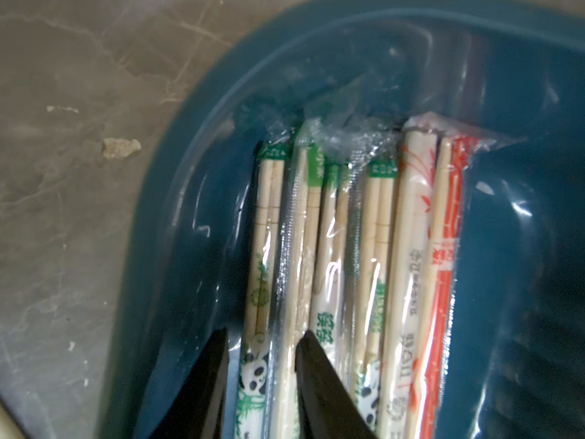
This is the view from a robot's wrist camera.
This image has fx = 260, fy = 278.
The shallow teal-blue plastic storage box at pixel (x=532, y=231) has a depth from the camera of 11.3 cm.
Aligning the TCP with the shallow teal-blue plastic storage box at pixel (x=532, y=231) requires a shift to the right.
